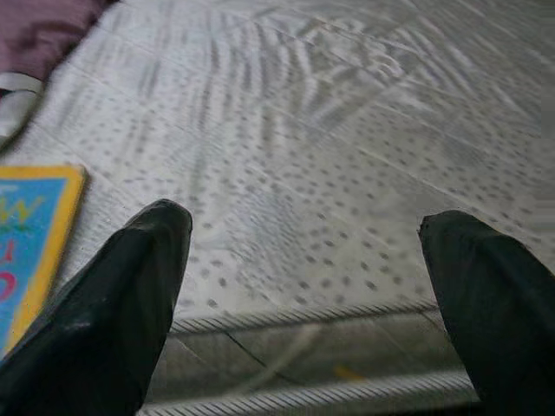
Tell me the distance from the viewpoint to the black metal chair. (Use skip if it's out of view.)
skip
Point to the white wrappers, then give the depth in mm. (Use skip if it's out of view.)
skip
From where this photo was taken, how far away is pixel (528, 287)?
63 mm
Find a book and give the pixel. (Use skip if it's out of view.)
(31, 243)
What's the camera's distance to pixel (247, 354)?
253 mm
